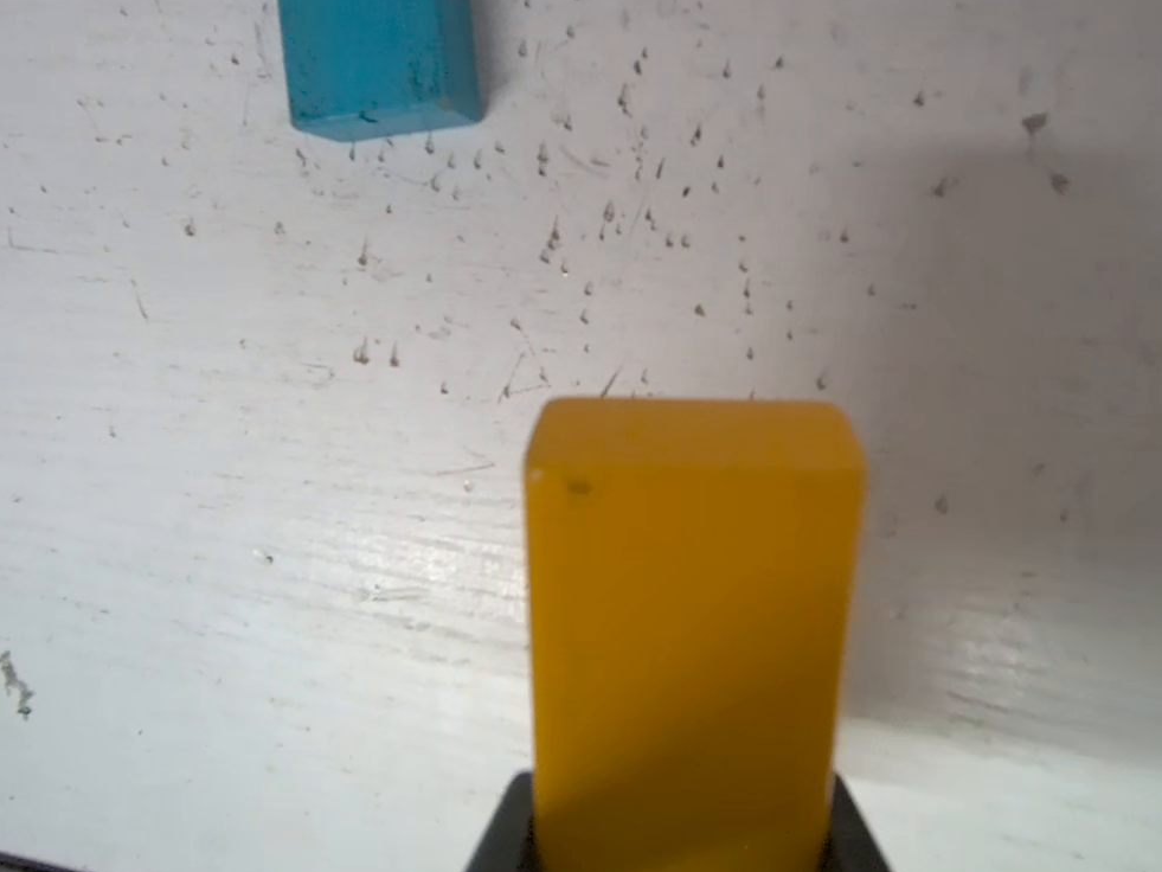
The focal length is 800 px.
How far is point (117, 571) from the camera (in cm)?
16.6
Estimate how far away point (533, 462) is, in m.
0.07
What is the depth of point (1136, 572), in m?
0.14
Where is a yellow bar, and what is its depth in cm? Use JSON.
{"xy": [693, 506], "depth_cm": 6.9}
